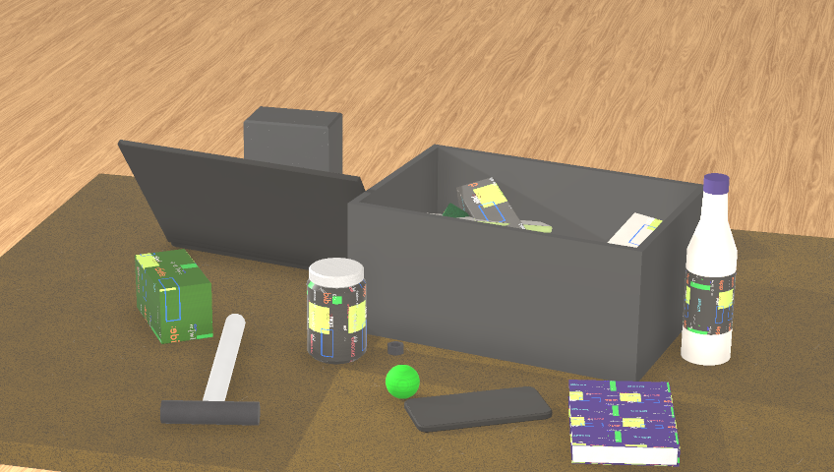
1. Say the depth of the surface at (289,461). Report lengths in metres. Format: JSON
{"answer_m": 2.25}
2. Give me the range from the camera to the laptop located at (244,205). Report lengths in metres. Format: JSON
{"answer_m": 2.71}
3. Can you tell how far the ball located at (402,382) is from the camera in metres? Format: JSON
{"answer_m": 2.38}
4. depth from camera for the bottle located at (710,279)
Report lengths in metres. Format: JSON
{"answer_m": 2.46}
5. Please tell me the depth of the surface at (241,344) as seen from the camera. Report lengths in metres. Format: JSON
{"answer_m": 2.55}
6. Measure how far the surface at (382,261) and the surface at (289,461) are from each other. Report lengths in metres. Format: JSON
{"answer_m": 0.37}
